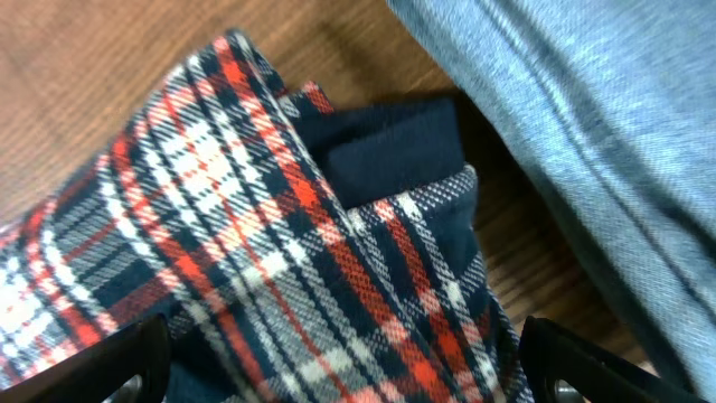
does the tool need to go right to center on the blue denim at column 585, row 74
yes

